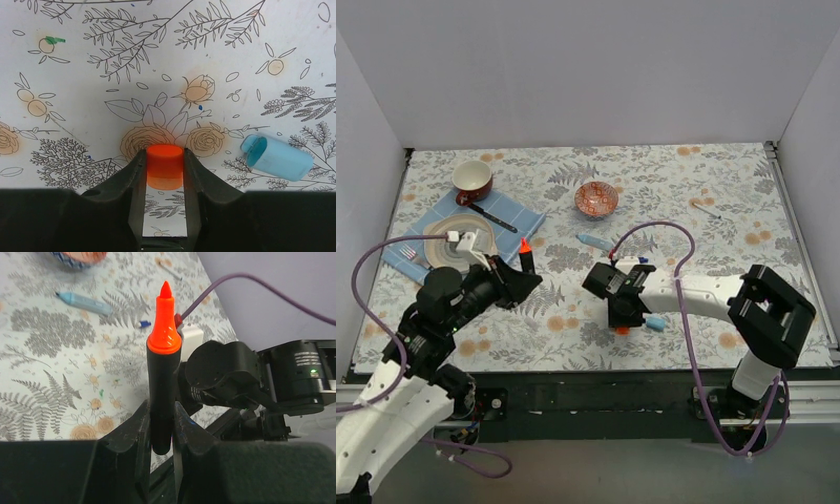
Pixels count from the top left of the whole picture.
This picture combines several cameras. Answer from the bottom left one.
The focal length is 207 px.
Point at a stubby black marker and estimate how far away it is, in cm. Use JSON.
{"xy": [161, 378], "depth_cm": 9.9}
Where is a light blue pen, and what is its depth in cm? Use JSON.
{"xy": [84, 302], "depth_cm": 38.3}
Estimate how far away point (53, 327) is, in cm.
34.5
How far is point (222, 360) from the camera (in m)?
0.215
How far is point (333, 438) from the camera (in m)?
0.685
